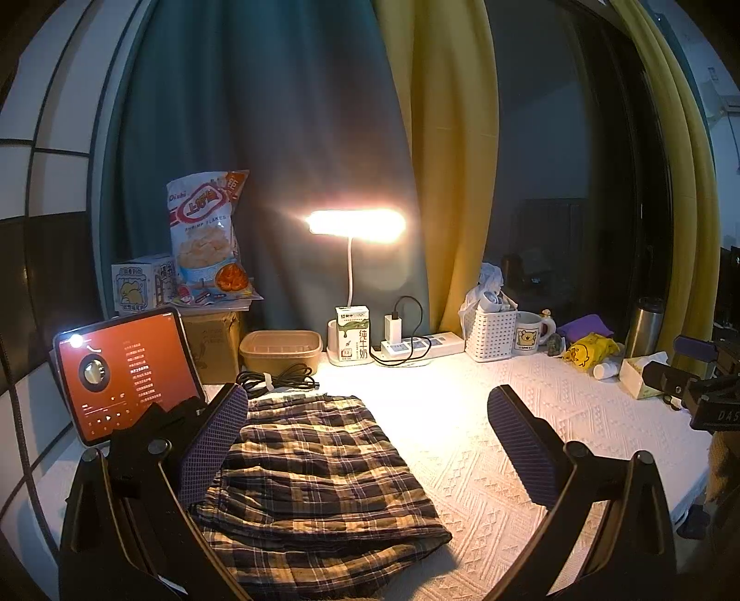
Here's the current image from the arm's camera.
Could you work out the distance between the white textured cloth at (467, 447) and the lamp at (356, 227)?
0.388 m
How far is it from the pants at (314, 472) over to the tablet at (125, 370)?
0.320 m
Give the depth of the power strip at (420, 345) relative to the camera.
0.619 m
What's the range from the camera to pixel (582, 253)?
0.806 m
